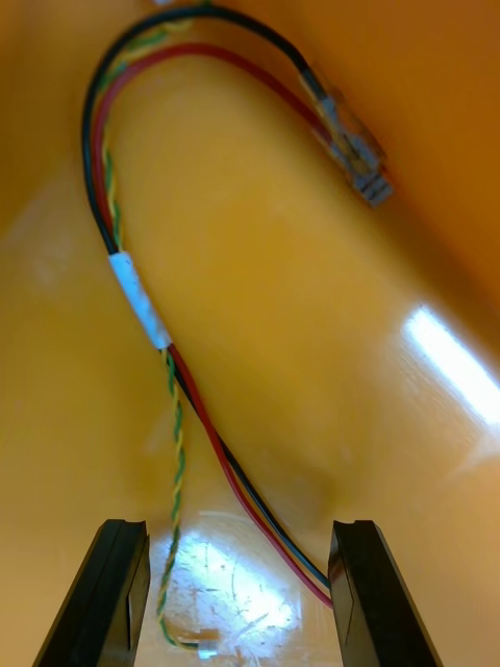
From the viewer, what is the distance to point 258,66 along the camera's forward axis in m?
0.085

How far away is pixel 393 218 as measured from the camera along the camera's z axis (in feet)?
0.304

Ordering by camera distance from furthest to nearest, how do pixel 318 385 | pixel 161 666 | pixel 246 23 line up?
pixel 161 666, pixel 318 385, pixel 246 23

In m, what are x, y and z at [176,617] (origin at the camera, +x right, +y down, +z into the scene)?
(-0.020, 0.087, 0.124)

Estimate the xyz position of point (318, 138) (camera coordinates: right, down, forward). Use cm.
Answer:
(1.6, -4.2, 8.7)

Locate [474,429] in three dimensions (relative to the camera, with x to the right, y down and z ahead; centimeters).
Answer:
(6.0, 2.5, 10.5)

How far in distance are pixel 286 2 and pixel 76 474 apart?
122 mm

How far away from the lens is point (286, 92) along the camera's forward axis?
0.282 ft

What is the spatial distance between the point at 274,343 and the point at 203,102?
0.184 ft

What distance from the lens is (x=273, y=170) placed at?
91 millimetres

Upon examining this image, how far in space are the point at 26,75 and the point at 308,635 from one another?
0.166 meters

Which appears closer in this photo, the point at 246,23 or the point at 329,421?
the point at 246,23

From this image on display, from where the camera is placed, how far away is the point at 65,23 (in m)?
0.085

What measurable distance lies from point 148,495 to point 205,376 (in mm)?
39

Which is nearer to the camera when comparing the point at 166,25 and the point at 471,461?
the point at 166,25

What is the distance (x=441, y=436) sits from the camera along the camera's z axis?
0.105m

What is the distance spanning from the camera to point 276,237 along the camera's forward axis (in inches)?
3.72

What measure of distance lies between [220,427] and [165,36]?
3.54 inches

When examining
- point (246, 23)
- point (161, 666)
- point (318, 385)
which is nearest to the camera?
point (246, 23)

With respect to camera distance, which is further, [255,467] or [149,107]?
[255,467]

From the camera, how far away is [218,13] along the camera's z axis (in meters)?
0.082

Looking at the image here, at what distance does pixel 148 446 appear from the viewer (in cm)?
10.9
